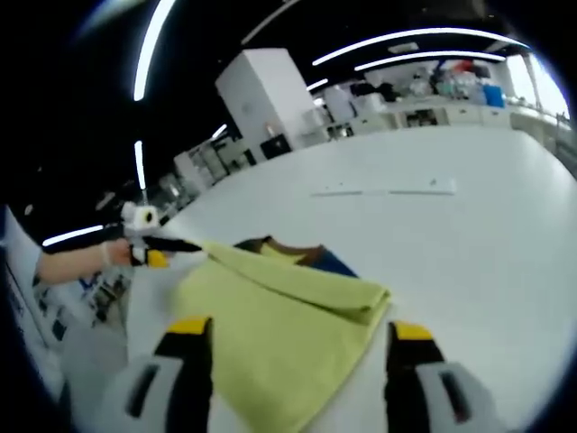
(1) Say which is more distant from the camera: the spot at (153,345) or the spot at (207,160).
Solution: The spot at (207,160)
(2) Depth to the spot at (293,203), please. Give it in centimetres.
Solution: 44.0 cm
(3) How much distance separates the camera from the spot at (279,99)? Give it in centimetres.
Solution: 229.3 cm
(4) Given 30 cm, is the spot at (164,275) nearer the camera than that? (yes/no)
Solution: No
